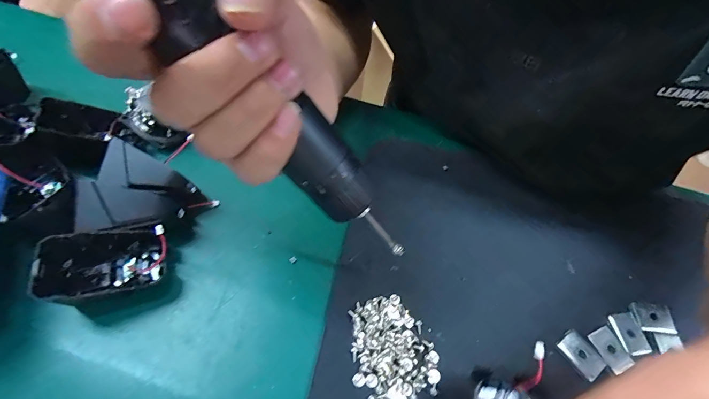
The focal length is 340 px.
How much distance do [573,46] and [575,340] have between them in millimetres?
196

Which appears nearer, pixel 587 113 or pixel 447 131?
pixel 587 113

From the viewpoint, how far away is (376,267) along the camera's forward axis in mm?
263

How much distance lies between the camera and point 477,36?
0.760 ft

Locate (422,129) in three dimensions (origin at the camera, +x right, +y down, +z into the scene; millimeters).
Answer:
(65, -67, 330)

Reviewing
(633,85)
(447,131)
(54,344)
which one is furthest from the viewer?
(447,131)

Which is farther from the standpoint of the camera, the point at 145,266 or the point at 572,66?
the point at 145,266

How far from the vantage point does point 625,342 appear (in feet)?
0.806

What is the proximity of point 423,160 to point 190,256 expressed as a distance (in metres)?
0.216

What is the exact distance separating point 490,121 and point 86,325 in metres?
0.325

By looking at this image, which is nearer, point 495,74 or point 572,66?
point 572,66

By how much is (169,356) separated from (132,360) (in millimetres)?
22

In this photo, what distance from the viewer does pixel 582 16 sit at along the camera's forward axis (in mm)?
191

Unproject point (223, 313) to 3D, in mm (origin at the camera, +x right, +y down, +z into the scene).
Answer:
(-92, 80, 242)

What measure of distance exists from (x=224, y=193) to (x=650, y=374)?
0.948 feet

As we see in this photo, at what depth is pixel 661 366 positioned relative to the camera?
15.5 centimetres

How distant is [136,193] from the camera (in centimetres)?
24.0

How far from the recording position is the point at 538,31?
0.209m

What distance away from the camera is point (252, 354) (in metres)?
0.229

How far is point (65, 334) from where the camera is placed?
22.4 centimetres

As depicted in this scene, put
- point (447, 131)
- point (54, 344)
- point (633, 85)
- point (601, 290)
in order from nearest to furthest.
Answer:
point (633, 85), point (54, 344), point (601, 290), point (447, 131)

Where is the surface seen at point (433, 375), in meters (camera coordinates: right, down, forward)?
(0.052, 0.115, 0.225)

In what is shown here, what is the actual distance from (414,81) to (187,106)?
23.2cm
